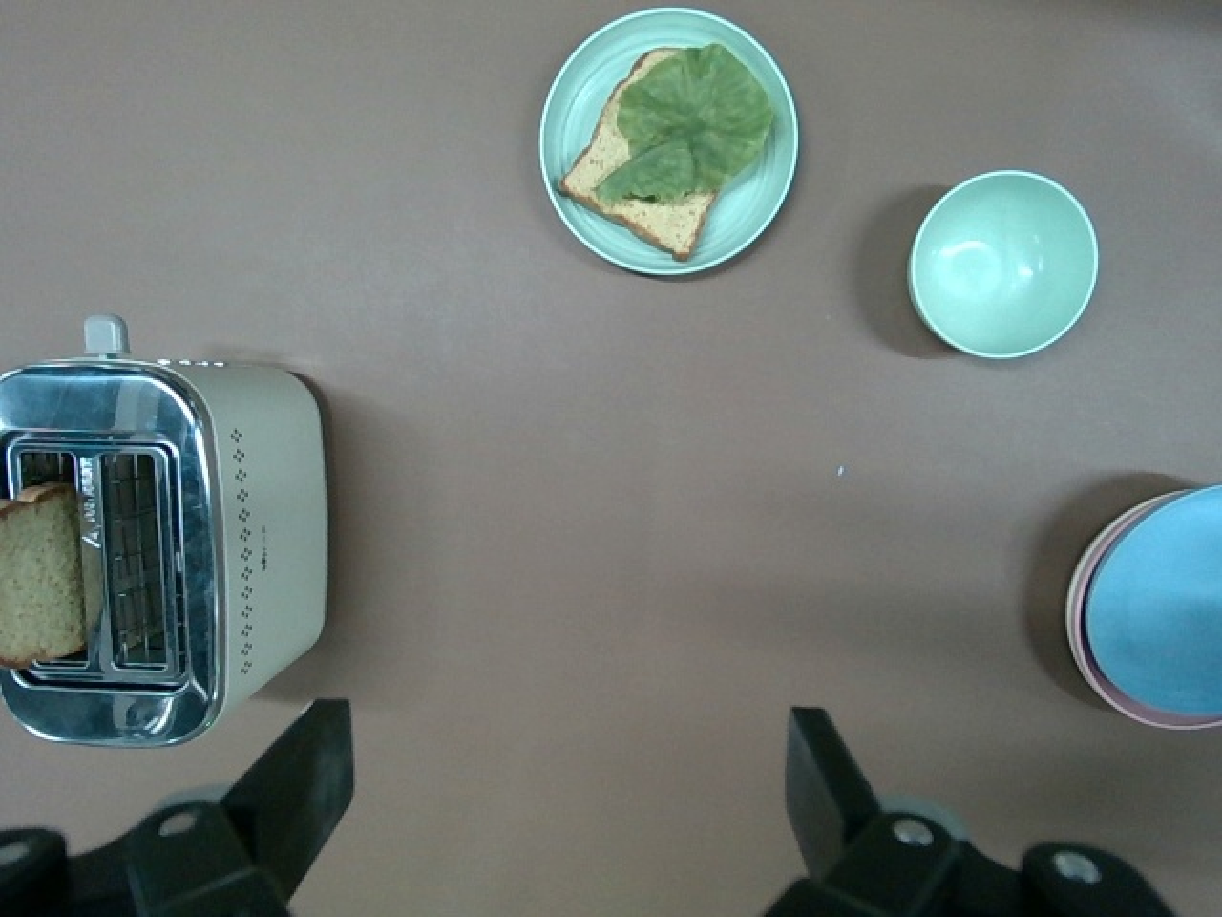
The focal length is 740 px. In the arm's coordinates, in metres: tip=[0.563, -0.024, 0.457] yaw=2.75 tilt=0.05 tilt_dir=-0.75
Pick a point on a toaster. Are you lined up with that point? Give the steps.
Toaster: at (193, 459)
Where the gripper would land: (629, 501)
Offset right in the picture ≈ -0.268 m
Offset up in the picture ≈ 0.051 m
Picture right, in the arm's axes = (cos(yaw), sin(yaw)) = (cos(2.75), sin(2.75)) = (-0.924, 0.382)
Picture up, in the arm's axes = (-sin(yaw), cos(yaw)) = (-0.382, -0.924)
Move = offset right · picture right + offset up · picture up = -0.268 · (-0.924, 0.382) + 0.051 · (-0.382, -0.924) = (0.228, -0.150) m
Target = tip + move = (0.563, -0.024) + (0.228, -0.150) = (0.791, -0.174) m
Distance to move = √(0.228² + (-0.150)²) = 0.273 m
Lined up (within 0.02 m)? 0.273 ≥ 0.02, so no
